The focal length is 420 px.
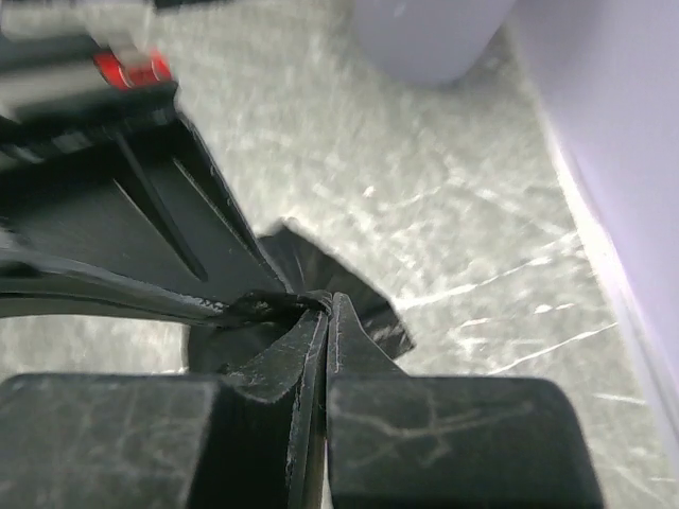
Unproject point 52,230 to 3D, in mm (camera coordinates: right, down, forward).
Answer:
(-78, -6, 109)

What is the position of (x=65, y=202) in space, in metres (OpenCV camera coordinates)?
(-0.078, -0.014, 0.114)

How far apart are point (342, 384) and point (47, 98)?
10.8 centimetres

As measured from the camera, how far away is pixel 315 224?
49.9cm

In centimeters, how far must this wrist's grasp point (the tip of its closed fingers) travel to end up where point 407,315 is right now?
34.0

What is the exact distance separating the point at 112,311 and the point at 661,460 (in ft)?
1.90

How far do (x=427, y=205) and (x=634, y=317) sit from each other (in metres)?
0.30

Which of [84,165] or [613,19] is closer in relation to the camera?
[84,165]

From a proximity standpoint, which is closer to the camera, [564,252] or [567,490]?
[567,490]

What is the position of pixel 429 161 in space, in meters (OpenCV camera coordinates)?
(0.108, -0.119, 0.549)

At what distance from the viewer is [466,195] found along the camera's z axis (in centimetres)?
53.9

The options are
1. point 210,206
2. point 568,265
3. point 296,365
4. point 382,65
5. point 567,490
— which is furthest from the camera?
point 382,65

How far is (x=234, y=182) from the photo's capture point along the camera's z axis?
503 mm

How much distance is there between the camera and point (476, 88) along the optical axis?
601 mm

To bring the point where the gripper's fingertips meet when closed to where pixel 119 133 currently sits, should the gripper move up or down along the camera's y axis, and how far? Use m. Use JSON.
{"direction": "up", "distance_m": 0.053}

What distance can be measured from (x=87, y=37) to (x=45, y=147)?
0.108 feet

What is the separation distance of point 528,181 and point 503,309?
18.5cm

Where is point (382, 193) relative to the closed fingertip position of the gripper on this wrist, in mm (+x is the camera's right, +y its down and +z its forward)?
(49, -92, 375)

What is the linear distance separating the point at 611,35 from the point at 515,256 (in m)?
0.29

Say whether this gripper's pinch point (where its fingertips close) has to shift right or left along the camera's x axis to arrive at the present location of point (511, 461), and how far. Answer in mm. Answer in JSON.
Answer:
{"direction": "right", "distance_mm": 17}

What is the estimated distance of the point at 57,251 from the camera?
10.7 centimetres

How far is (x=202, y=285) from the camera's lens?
0.13 metres

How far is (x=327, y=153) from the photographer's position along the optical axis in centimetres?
53.3

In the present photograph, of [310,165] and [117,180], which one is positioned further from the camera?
[310,165]

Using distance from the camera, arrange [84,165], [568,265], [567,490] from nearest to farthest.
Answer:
[567,490], [84,165], [568,265]

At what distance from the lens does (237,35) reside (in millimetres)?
576

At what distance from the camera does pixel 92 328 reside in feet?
1.41
